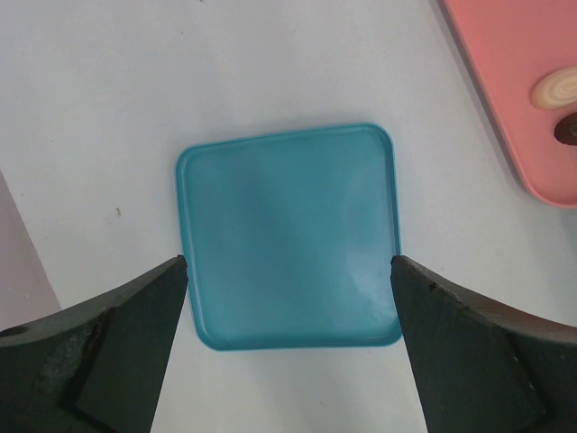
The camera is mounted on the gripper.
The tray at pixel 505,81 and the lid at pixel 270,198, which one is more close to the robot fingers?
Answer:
the lid
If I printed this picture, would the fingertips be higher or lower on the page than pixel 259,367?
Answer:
higher
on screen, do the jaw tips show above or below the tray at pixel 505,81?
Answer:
below
